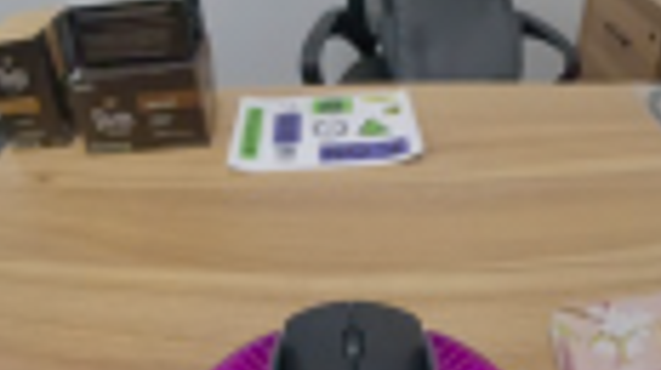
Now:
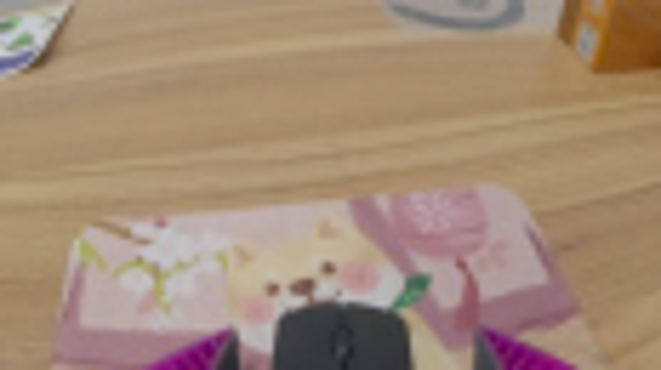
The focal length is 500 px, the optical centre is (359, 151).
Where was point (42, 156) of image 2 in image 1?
[478, 250]
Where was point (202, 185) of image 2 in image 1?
[616, 277]
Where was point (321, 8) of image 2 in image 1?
[624, 129]
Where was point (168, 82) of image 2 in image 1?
[550, 191]
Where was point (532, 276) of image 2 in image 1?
out of view
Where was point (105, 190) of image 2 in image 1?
[551, 281]
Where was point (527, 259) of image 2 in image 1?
out of view
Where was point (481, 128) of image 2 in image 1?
out of view
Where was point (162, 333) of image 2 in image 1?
out of view
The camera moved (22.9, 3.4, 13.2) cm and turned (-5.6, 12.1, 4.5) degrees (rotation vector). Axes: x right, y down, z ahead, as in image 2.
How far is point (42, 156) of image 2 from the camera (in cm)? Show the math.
Same point in image 1: (478, 250)
Lens distortion: too large to triangulate
Estimated depth ≈ 28.6 cm
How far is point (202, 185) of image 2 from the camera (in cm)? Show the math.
Same point in image 1: (616, 277)
Lens distortion: too large to triangulate
Estimated depth ≈ 28.0 cm
